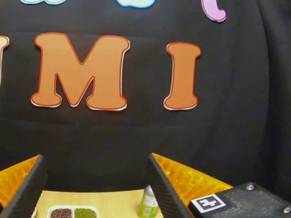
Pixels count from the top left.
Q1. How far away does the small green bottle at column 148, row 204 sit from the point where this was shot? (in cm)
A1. 52.1 cm

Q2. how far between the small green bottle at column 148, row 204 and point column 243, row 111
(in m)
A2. 0.704 m

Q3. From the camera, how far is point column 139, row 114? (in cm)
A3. 78.3 cm

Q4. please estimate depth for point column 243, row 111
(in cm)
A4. 94.4 cm

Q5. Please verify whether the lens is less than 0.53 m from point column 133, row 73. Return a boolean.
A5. false

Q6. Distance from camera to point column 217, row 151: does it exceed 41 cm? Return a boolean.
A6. true

